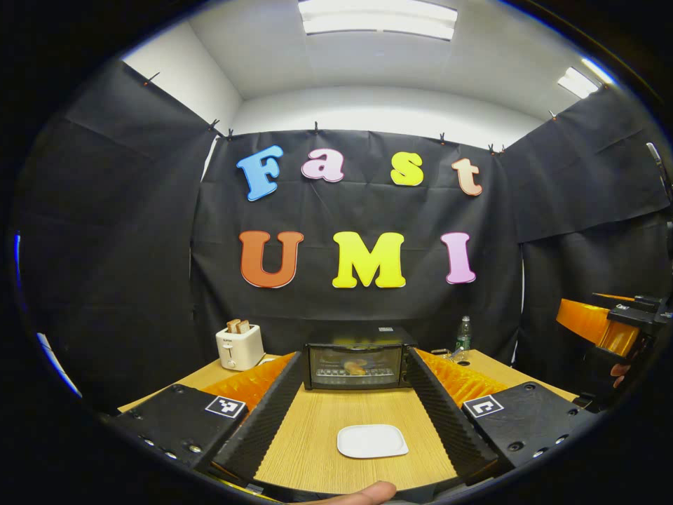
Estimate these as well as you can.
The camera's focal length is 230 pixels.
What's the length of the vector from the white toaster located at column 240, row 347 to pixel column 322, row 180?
932 millimetres.

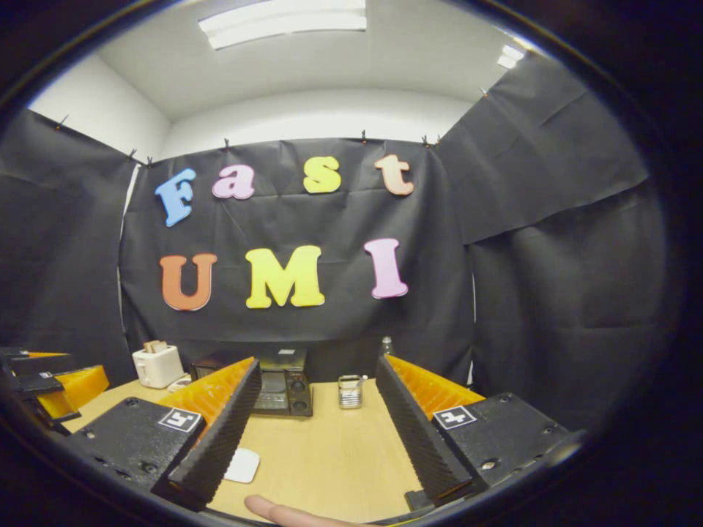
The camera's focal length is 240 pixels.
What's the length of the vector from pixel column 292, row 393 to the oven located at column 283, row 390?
32 millimetres.

